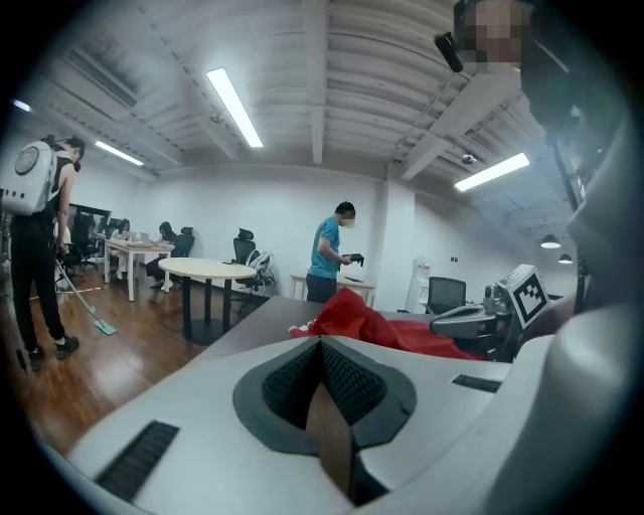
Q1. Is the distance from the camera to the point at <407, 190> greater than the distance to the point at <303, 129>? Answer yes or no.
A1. Yes

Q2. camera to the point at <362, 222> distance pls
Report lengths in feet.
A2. Around 8.8 ft

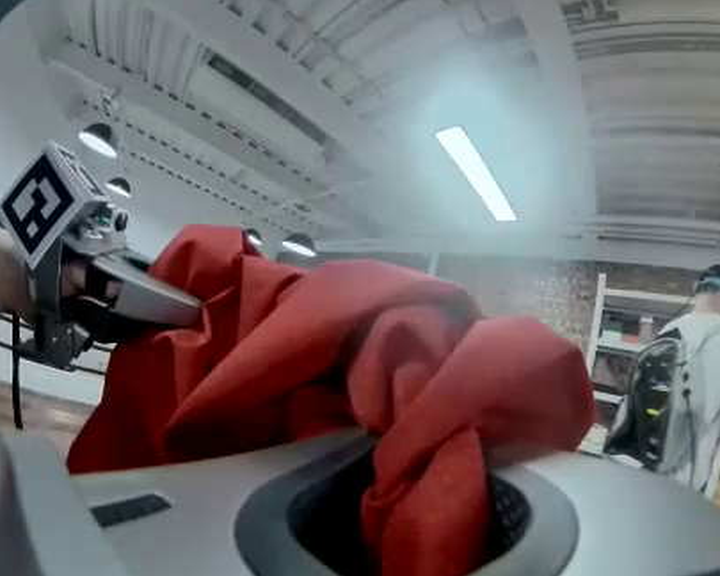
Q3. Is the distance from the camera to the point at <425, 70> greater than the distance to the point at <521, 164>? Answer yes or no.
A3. No

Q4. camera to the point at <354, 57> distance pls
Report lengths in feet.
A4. Around 5.6 ft

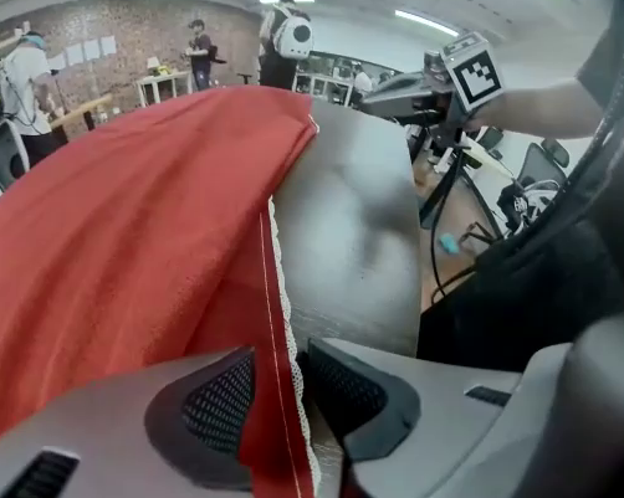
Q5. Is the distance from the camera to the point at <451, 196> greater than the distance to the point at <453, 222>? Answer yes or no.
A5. Yes

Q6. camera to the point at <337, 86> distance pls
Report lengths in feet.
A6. Around 12.0 ft

